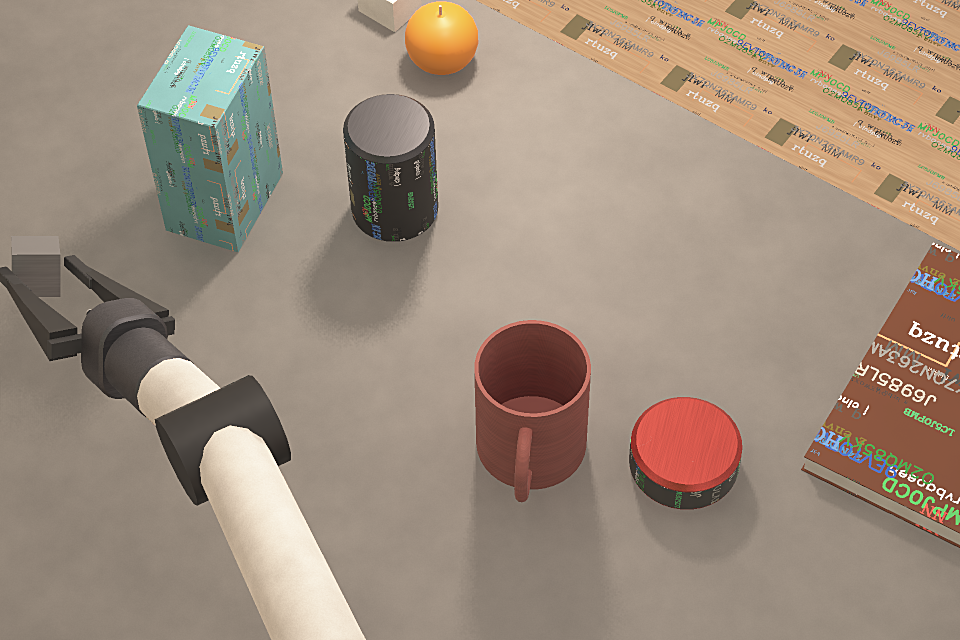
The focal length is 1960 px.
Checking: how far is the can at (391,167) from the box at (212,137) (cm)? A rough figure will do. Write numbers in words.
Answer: Fourteen centimetres.
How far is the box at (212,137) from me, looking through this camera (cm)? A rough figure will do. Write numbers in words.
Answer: One hundred fifty-three centimetres.
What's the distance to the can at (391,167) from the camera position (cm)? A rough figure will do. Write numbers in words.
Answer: One hundred fifty-seven centimetres.
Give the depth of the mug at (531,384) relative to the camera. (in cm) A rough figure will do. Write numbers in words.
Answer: One hundred fifty-four centimetres.
